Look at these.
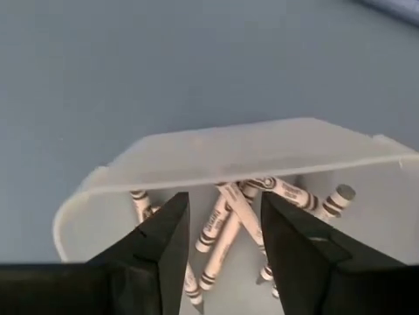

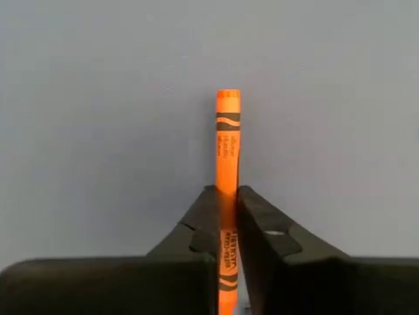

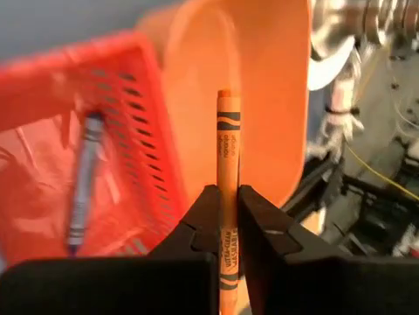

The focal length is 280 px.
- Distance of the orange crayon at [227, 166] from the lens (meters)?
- 0.099 meters
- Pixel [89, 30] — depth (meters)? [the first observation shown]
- 0.124 meters
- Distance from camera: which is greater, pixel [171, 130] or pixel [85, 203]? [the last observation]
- pixel [85, 203]
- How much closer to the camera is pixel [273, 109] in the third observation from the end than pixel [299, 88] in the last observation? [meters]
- 0.053 meters
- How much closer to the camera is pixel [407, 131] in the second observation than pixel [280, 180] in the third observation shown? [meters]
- 0.099 meters
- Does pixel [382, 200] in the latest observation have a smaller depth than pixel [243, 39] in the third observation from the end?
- no
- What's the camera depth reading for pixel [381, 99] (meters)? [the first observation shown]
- 0.144 meters
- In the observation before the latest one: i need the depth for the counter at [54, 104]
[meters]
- 0.101 meters
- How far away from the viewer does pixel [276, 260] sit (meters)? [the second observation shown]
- 0.063 meters
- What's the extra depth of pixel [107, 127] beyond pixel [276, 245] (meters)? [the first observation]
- 0.050 meters
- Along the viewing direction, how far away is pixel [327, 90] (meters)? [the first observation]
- 0.141 meters
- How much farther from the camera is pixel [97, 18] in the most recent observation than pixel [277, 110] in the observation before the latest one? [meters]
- 0.026 meters
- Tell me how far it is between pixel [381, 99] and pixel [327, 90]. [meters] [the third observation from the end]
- 0.028 meters
